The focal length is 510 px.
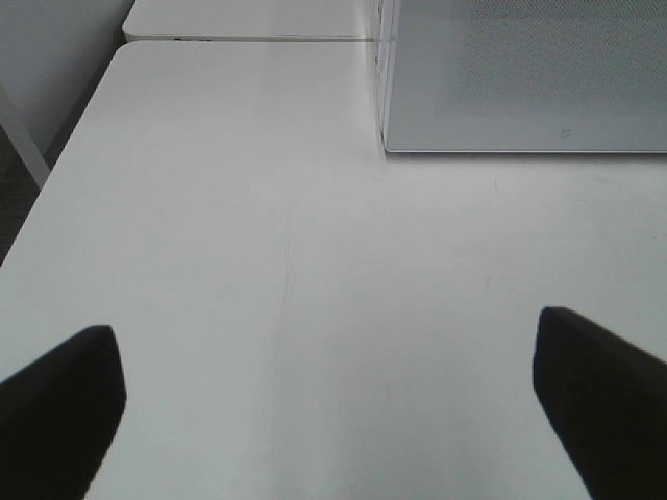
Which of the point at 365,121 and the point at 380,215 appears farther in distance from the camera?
the point at 365,121

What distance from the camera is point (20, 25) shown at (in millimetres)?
574

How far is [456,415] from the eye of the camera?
0.359 metres

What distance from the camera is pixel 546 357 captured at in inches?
4.61

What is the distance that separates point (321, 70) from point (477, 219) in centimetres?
30.5

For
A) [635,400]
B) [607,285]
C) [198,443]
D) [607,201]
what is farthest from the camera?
[607,201]

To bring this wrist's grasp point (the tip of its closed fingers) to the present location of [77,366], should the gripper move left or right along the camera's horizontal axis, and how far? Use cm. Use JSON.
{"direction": "left", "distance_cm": 4.9}

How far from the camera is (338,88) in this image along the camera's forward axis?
0.631 m

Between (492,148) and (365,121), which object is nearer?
(492,148)

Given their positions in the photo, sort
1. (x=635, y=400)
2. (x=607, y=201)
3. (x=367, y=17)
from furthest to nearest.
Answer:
1. (x=367, y=17)
2. (x=607, y=201)
3. (x=635, y=400)

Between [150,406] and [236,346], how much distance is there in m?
0.072

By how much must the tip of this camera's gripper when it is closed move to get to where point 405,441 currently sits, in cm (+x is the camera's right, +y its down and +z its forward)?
(5.0, 11.2, 22.6)

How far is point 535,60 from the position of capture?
0.437 m

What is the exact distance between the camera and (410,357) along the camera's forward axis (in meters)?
0.388

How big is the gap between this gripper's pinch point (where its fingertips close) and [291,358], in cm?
27.8

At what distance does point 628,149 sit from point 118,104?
0.560 metres

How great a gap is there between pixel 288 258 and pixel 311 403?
134mm

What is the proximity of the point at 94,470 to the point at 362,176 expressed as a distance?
1.430 feet

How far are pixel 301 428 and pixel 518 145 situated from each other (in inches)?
13.37

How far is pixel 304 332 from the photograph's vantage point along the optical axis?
40.4cm

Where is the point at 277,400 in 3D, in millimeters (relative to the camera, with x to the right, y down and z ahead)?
(-38, 123, 368)

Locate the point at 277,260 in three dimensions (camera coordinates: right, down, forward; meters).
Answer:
(-0.047, 0.030, 0.453)

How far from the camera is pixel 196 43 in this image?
2.331 ft

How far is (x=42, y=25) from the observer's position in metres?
0.610

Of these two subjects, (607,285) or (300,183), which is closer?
(607,285)

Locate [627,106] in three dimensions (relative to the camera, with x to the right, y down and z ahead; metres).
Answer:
(0.269, -0.109, 0.471)

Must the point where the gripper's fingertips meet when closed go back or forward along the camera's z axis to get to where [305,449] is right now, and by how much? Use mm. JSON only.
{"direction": "forward", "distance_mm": 223}
